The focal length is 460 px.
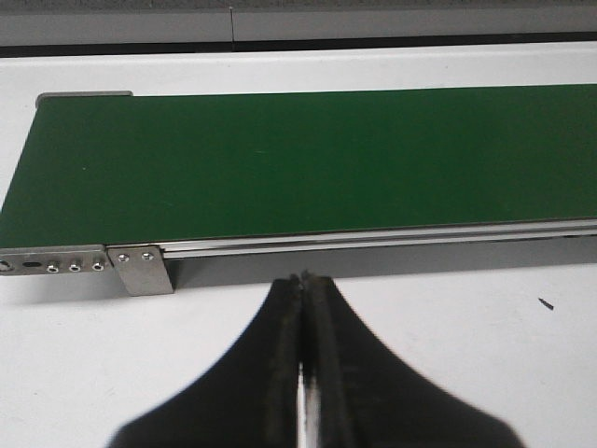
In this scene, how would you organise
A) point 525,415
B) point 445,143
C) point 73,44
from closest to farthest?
point 525,415 < point 445,143 < point 73,44

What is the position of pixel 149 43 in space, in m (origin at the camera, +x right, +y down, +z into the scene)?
(-0.177, -0.189, 0.546)

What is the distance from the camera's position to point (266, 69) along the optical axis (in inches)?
21.16

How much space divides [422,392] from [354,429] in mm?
14

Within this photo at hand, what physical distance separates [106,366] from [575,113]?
43.5cm

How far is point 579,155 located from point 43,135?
16.96 inches

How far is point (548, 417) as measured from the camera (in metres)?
0.321

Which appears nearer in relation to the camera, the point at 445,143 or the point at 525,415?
the point at 525,415

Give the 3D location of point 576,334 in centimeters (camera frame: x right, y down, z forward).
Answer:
(21.6, 10.2, 35.9)

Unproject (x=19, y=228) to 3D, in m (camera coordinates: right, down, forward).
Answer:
(-0.188, 0.017, 0.310)

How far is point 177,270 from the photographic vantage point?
1.225 feet

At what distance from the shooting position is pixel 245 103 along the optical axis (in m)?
0.397

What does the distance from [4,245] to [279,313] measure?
27.6 centimetres

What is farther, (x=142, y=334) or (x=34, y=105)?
(x=34, y=105)

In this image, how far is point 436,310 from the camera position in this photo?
1.196ft

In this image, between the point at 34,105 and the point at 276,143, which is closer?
the point at 276,143

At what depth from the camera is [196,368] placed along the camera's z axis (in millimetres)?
329

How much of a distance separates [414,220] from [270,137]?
0.134 m

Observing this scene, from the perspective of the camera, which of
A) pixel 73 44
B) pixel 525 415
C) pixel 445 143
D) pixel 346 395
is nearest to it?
pixel 346 395

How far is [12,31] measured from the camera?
511 mm

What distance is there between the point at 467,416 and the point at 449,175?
31.4 cm

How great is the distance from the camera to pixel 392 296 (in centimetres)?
37.0

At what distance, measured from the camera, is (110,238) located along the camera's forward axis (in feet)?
1.011
